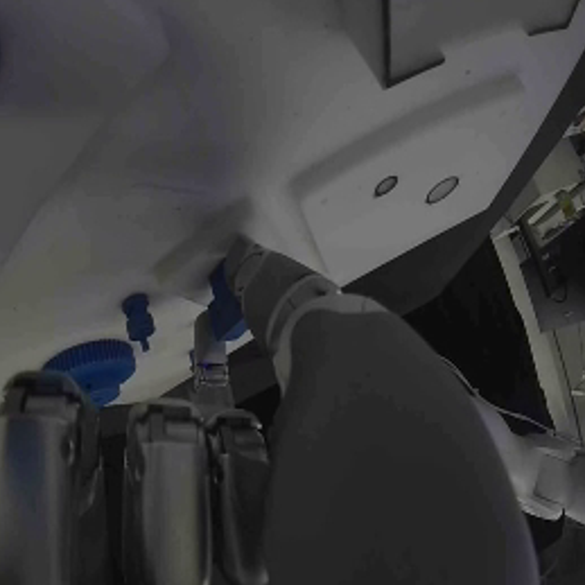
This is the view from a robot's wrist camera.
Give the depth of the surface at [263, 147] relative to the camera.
approx. 4.0 inches
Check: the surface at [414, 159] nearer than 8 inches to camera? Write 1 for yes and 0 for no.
1
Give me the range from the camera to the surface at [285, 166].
approx. 4.5 inches
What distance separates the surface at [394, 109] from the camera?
approx. 4.3 inches
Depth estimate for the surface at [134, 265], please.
approx. 4.7 inches
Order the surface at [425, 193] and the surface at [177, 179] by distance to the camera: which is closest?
the surface at [177, 179]
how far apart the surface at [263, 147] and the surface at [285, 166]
approx. 0.6 inches
